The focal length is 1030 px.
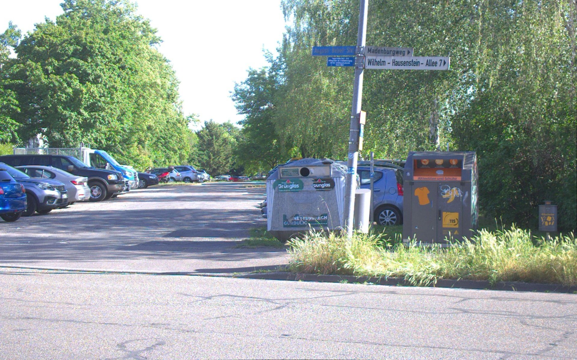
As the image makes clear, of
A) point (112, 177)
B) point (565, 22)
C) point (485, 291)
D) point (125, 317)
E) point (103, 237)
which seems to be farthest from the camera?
point (112, 177)

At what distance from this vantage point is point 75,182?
34.4 m

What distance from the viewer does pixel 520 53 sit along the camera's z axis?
63.5ft

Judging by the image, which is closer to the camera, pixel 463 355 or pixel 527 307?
pixel 463 355

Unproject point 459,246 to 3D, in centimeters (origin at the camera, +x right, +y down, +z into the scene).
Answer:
(306, 123, 1822)

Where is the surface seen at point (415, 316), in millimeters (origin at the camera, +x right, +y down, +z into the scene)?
(1409, 1535, 11296)

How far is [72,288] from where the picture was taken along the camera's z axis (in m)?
13.9

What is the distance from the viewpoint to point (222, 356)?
27.9 ft

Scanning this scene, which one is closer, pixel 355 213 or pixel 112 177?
pixel 355 213

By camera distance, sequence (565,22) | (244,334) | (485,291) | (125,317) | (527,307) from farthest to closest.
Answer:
(565,22) → (485,291) → (527,307) → (125,317) → (244,334)

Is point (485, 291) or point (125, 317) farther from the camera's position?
point (485, 291)

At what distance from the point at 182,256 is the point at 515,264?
6388 millimetres

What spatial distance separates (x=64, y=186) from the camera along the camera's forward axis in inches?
1200

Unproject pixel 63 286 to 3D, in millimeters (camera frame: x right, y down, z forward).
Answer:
(-3073, 1516, 14201)

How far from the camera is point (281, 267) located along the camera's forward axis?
1648cm

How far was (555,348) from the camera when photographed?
29.5 feet

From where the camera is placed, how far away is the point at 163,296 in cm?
1305

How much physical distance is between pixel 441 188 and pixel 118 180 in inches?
932

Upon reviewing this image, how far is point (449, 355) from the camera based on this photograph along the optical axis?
8.61 m

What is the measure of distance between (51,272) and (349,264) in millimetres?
4901

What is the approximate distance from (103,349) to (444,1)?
20.3 metres

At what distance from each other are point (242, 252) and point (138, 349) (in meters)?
9.81

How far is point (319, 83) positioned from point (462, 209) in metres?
41.5
